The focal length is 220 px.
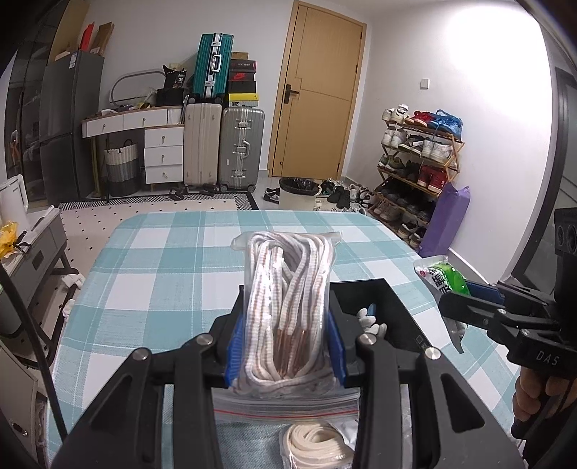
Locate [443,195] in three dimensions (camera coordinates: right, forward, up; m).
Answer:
(0.987, 1.123, 0.279)

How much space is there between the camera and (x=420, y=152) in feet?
4.049

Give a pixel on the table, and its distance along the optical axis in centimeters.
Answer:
[162,274], 30.0 centimeters

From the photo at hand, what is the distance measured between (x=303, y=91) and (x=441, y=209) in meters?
1.781

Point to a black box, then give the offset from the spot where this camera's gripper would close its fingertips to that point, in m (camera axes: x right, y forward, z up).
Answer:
[393,310], offset (0.123, 0.095, -0.047)

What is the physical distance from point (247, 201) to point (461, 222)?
5.364 ft

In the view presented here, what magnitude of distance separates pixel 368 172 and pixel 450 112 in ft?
3.867

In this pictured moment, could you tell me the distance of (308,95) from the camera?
1989mm

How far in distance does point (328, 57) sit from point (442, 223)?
6.717ft

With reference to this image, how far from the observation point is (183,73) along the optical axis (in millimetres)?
1242

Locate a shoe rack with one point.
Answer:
(418, 159)

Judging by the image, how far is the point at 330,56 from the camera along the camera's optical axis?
69.43 inches

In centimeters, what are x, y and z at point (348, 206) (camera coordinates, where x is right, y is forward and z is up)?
(52.1, 183.4, 28.3)

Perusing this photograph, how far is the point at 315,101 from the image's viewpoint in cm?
204.5

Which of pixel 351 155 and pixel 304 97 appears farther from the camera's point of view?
pixel 351 155

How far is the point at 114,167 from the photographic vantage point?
135.7cm

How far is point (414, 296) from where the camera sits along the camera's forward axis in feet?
1.117

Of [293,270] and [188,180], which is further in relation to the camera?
[188,180]

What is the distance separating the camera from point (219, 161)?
5.624 feet

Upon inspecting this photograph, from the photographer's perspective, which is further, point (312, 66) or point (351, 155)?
point (351, 155)

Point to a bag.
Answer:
(317, 444)
